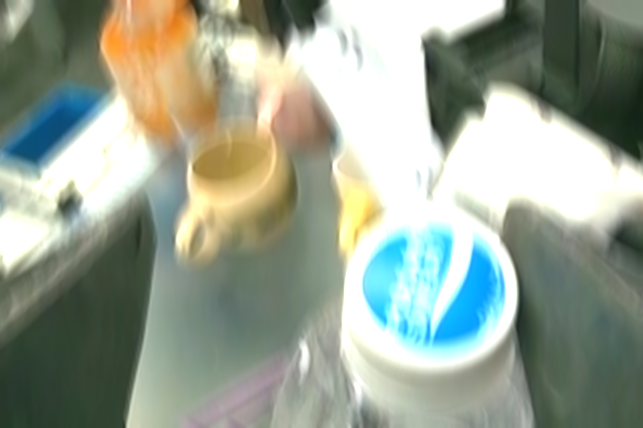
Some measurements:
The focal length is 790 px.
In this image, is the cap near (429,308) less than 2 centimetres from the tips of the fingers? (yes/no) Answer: No
